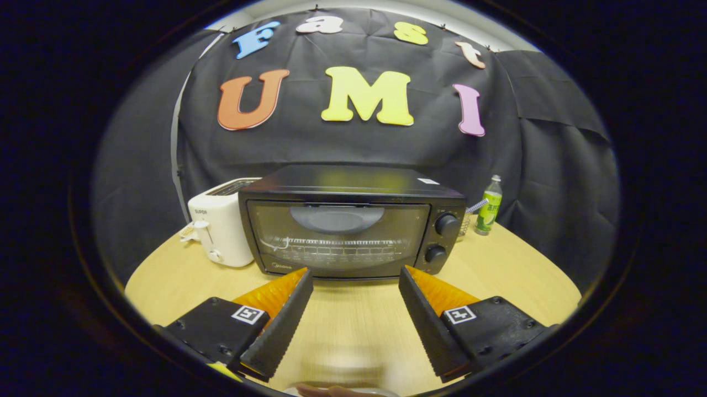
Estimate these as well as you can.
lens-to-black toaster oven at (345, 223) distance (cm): 22
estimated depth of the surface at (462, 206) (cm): 22
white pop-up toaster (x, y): (221, 229)
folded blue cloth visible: no
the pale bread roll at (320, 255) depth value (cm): can't see any pale bread roll
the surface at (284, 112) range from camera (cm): 52
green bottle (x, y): (489, 207)
